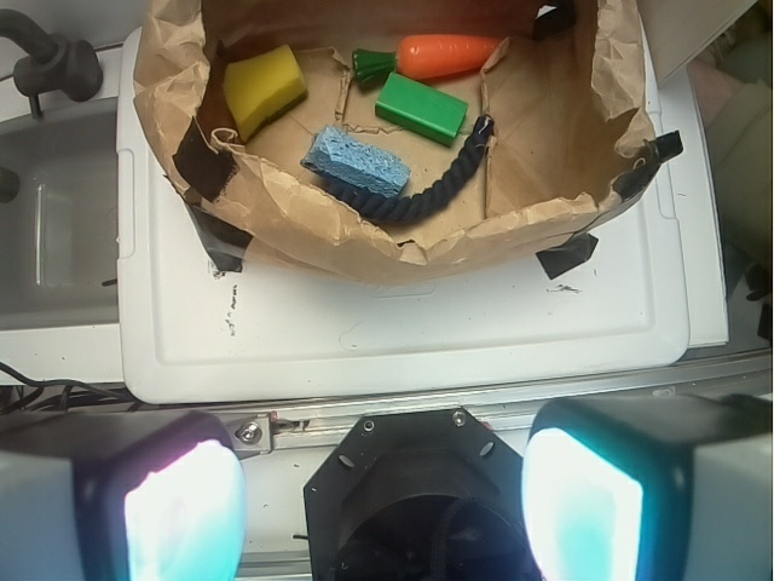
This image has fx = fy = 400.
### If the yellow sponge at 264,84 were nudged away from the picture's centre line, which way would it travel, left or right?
left

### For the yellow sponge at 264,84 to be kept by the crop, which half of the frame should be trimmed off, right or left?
right

